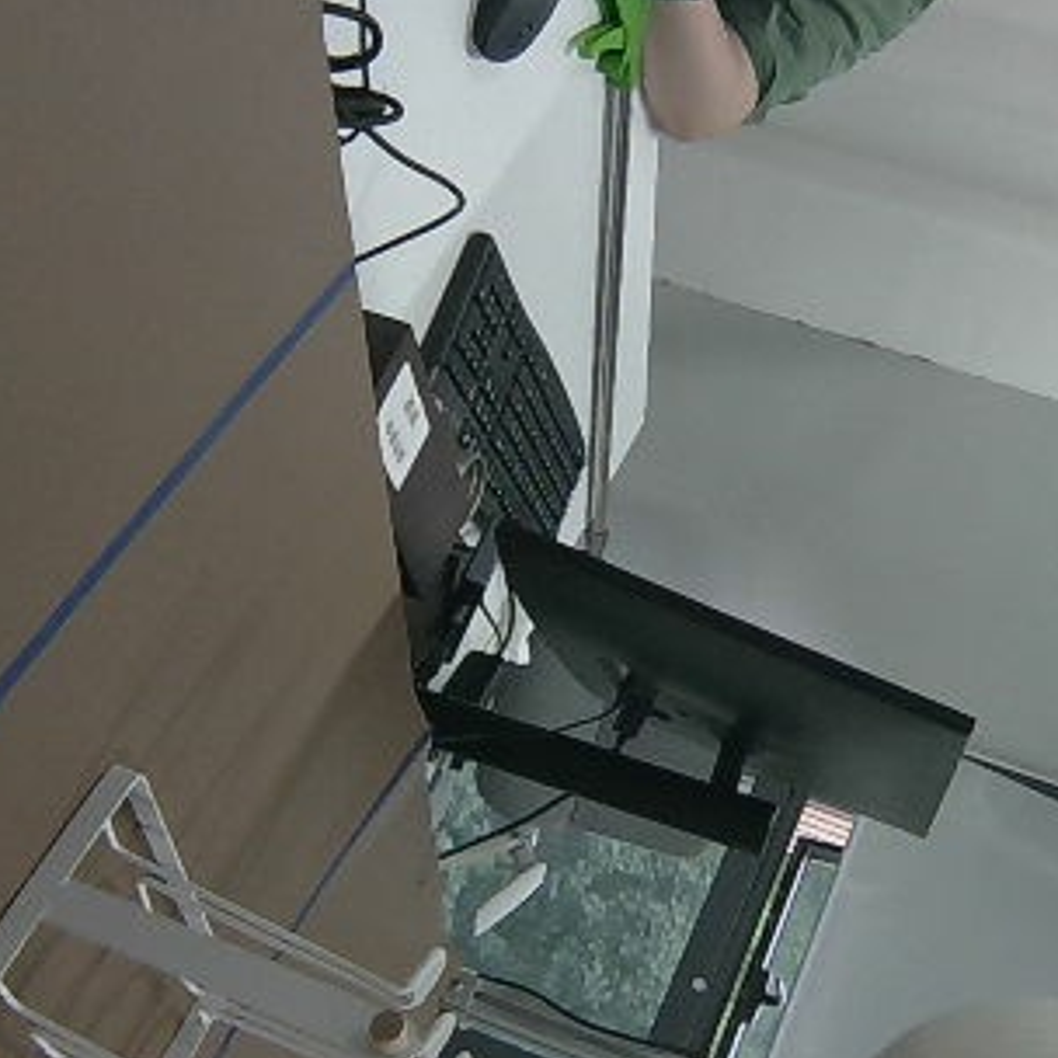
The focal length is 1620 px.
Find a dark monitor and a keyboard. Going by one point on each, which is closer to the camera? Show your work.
Dark monitor: pixel (798, 715), depth ~ 106.4 cm
Keyboard: pixel (495, 374), depth ~ 125.5 cm
Comparison: 106.4 < 125.5
Closer: dark monitor
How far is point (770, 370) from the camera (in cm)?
247.0
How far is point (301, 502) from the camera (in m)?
0.798
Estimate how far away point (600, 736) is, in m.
1.302
